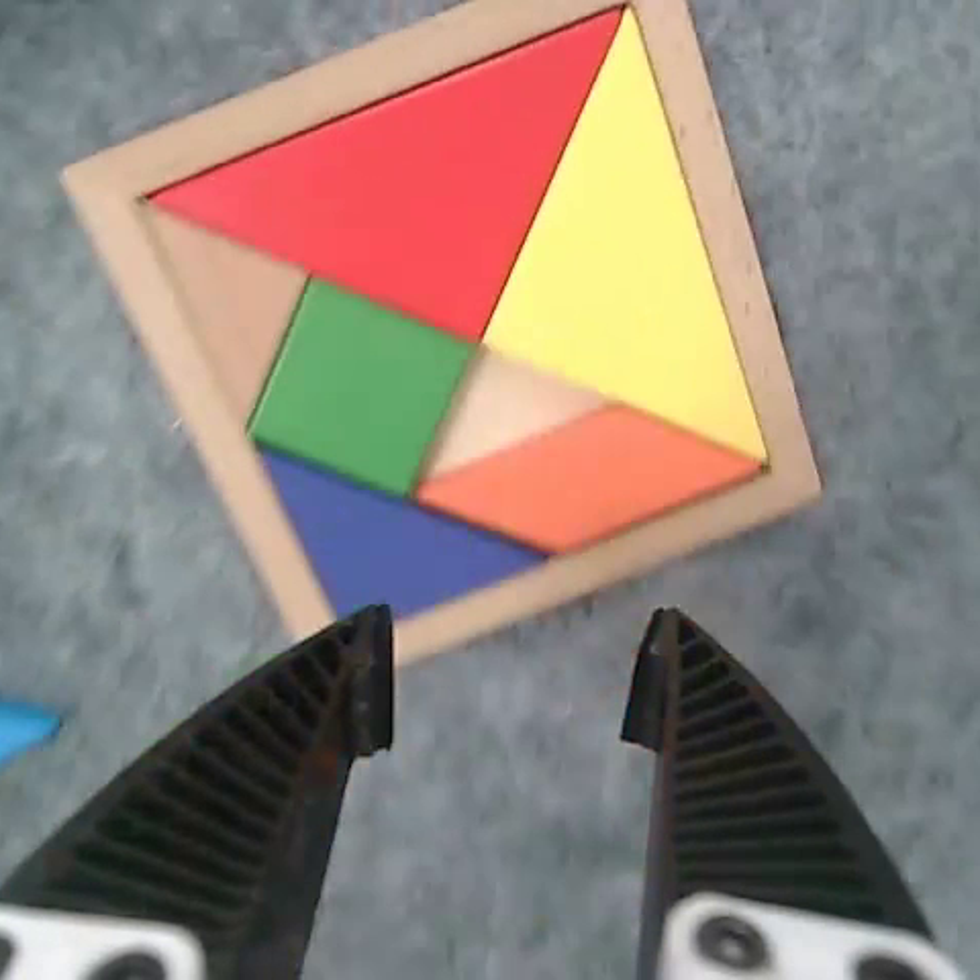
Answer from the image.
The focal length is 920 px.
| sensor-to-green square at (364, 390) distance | 0.200 m |
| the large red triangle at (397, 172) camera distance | 0.191 m |
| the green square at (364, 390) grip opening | 0.038 m |
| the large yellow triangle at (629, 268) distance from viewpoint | 0.199 m |
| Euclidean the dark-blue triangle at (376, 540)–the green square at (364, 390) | 0.033 m |
